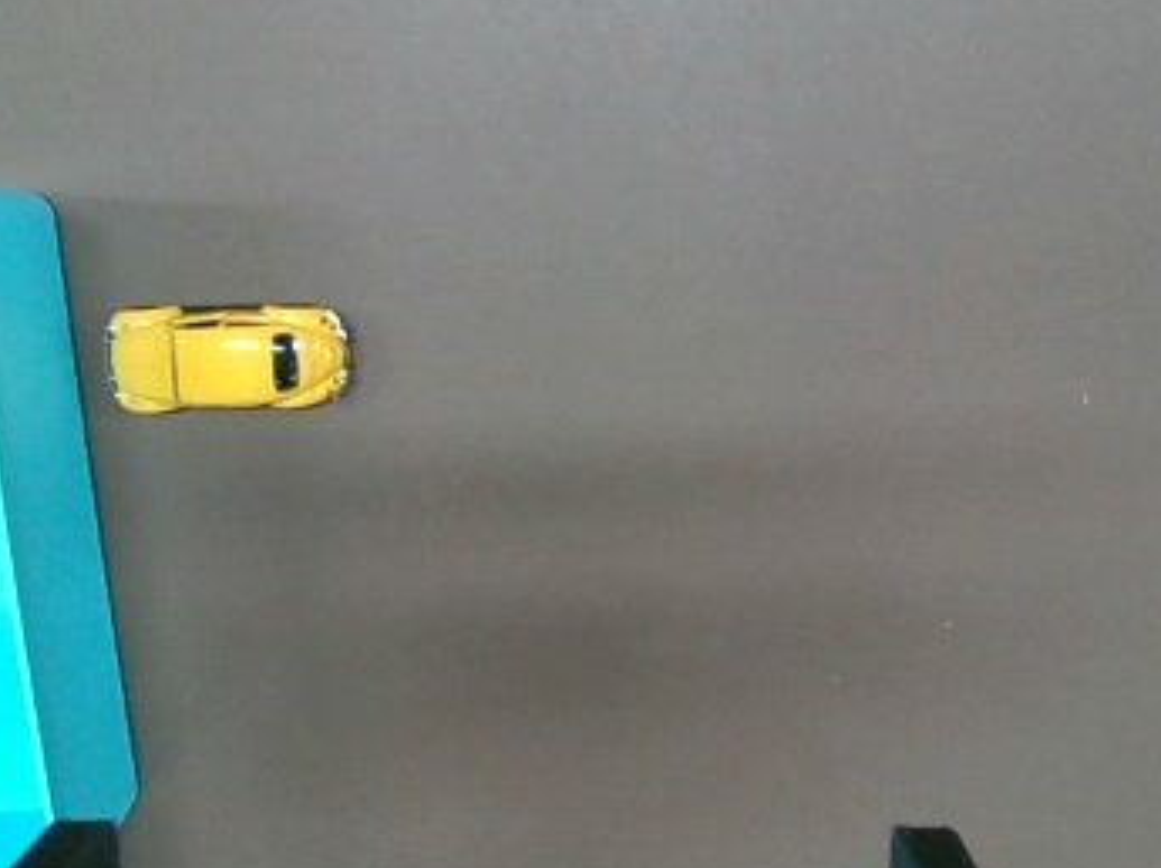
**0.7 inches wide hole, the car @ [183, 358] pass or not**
no

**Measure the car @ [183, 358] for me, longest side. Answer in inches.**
4.2 inches

